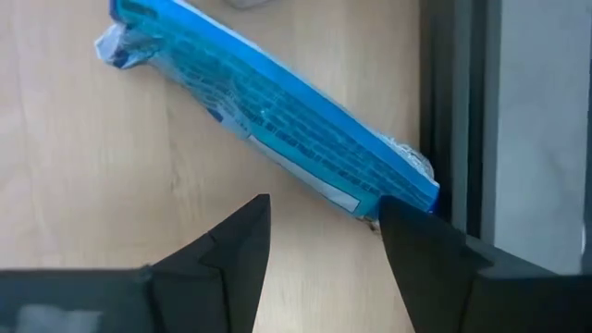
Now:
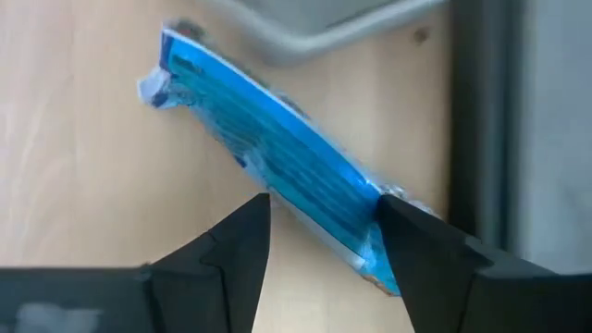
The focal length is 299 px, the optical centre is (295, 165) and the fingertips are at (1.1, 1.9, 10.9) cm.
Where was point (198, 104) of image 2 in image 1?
[158, 53]
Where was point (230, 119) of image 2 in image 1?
[195, 65]
